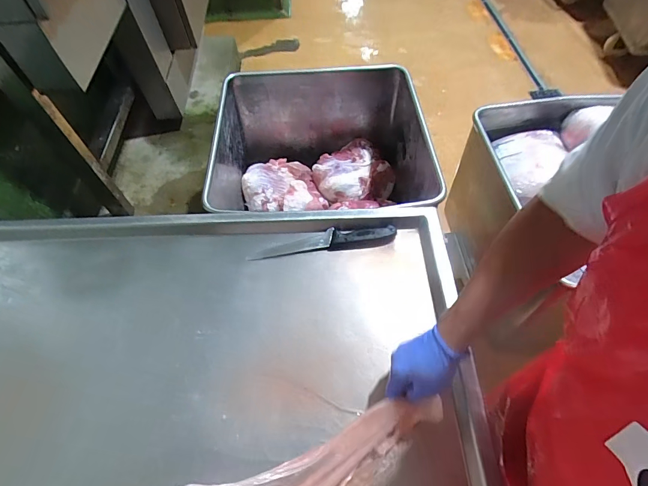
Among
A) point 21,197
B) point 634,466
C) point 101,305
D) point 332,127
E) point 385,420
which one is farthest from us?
point 332,127

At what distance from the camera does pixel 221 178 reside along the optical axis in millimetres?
1228

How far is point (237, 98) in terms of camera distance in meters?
1.299

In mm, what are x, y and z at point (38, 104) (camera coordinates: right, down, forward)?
(-845, -410, 1073)

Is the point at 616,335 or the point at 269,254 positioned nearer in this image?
the point at 616,335

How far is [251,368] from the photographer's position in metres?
0.613

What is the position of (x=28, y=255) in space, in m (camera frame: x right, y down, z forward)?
(-0.615, 0.027, 0.755)

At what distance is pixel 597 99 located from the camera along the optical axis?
43.26 inches

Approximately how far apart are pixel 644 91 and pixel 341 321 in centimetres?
51.1

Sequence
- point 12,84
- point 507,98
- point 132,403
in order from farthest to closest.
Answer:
point 507,98 → point 12,84 → point 132,403

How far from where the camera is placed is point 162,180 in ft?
5.524

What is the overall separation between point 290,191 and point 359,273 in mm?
746

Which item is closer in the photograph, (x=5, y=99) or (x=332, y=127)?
(x=5, y=99)

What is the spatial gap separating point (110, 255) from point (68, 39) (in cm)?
70.2

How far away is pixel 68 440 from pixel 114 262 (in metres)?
0.334

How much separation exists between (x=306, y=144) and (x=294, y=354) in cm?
115.3

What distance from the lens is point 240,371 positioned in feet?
2.001

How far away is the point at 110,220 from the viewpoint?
0.764m

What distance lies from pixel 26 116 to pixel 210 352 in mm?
999

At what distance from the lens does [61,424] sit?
22.65 inches

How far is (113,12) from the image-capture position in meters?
1.263

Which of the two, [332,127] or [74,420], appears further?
[332,127]

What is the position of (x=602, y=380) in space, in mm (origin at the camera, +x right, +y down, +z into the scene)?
(182, 90, 237)
